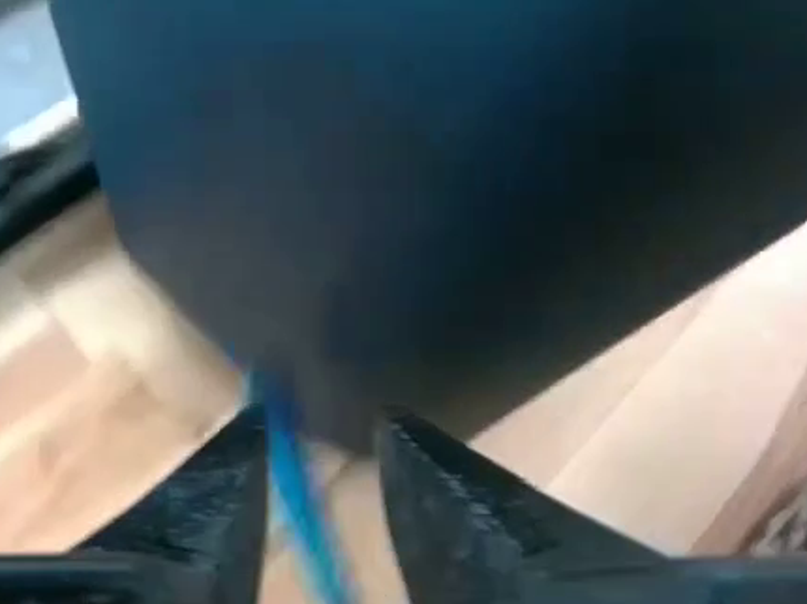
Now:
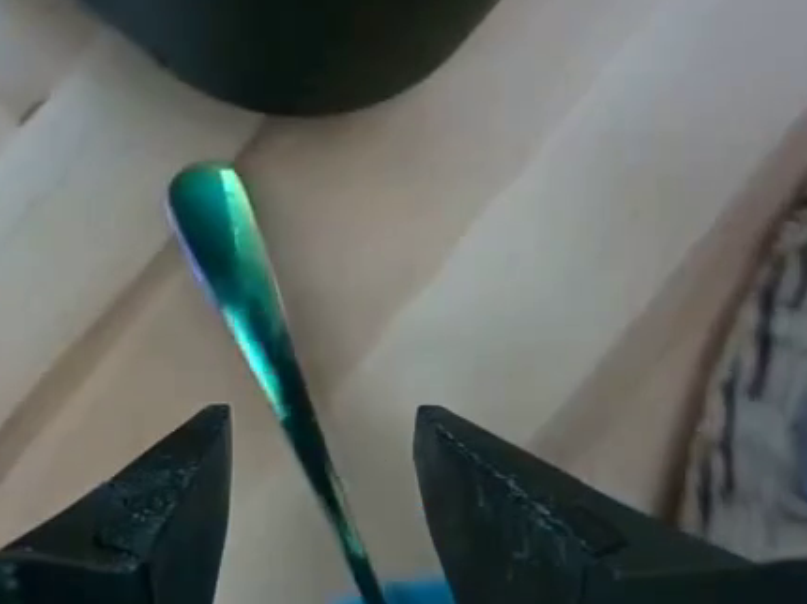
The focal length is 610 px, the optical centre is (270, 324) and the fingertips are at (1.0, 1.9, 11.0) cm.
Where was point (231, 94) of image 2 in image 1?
[330, 435]
